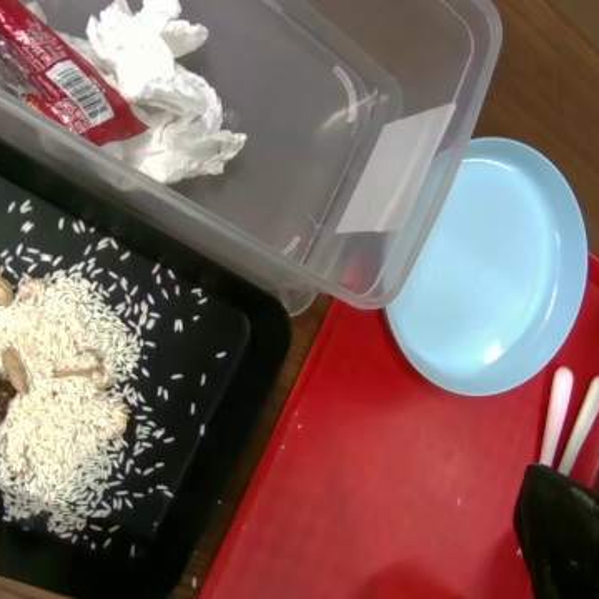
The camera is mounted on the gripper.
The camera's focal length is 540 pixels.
Suppose the red-and-white wrapper stays put and the gripper edges left from the camera's view. Does the gap between them shrink?
yes
Should a hand pushing the red-and-white wrapper toward the gripper rest on its left side, camera's view?
yes
